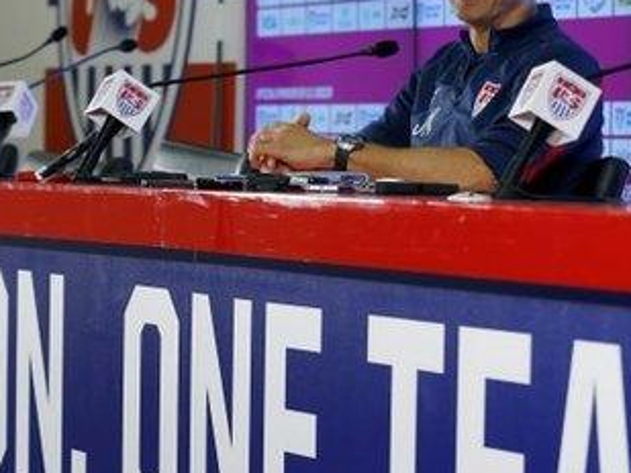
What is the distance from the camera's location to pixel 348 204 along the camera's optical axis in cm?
499

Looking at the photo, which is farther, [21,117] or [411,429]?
[21,117]

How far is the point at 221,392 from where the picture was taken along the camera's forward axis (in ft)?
17.9

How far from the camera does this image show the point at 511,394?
453 centimetres

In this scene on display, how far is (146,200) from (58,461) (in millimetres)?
575

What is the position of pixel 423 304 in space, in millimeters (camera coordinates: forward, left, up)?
(4783, -115, -73)

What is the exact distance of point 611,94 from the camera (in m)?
11.3

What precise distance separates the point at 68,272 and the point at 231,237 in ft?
2.55

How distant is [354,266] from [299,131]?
1861 millimetres

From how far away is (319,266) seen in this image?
16.8ft

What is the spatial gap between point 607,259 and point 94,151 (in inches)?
101

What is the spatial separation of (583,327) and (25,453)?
2128mm

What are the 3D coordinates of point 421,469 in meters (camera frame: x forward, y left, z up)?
(4.81, -0.11, -0.25)

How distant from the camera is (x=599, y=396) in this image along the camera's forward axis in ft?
14.2

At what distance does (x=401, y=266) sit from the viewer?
4.83 metres

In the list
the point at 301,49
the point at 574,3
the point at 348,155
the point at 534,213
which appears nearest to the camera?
the point at 534,213

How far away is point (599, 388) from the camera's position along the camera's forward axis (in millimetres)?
4317

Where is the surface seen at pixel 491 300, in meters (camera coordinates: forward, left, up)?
(4.59, -0.18, -0.07)

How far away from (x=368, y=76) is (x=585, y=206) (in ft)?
28.3

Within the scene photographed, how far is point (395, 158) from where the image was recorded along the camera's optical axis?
663 centimetres

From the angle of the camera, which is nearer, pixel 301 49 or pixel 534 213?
pixel 534 213

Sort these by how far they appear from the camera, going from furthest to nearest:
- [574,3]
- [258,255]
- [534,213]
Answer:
[574,3]
[258,255]
[534,213]
